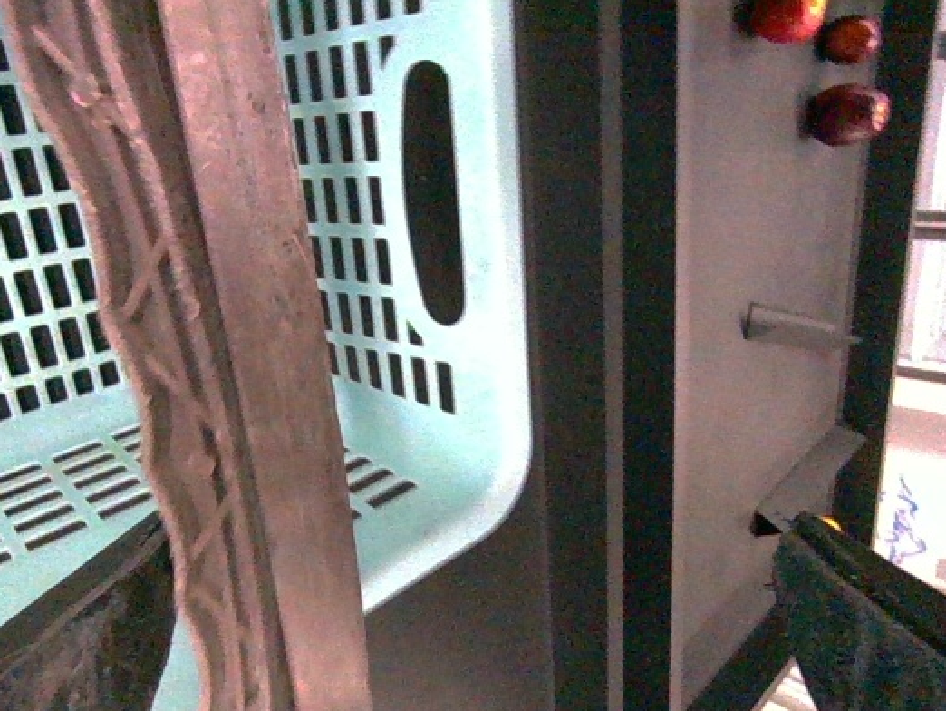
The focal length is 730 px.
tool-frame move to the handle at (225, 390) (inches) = left 1.3, then up 0.9, then forward 0.0
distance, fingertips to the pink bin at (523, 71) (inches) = no pink bin in this image
